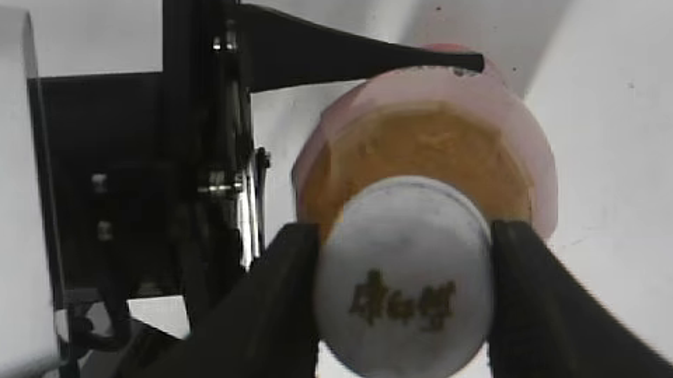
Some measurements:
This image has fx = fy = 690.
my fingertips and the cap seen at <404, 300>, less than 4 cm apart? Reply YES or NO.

YES.

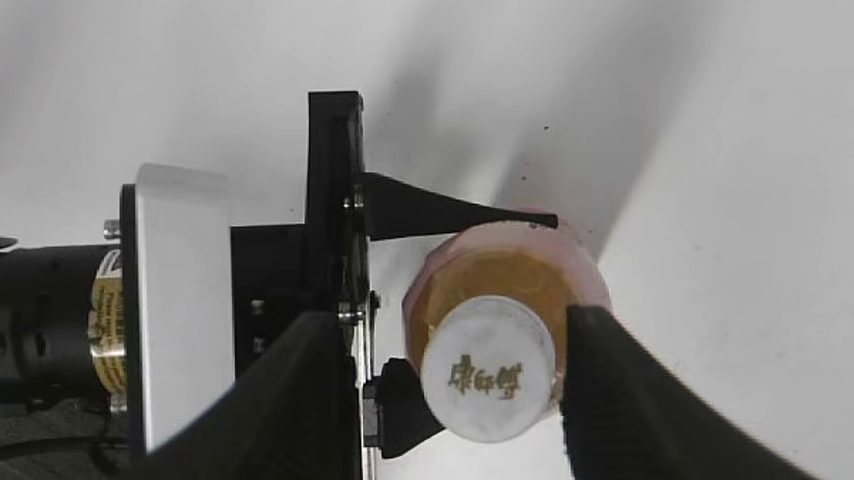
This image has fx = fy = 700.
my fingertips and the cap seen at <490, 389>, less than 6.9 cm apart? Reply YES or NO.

YES.

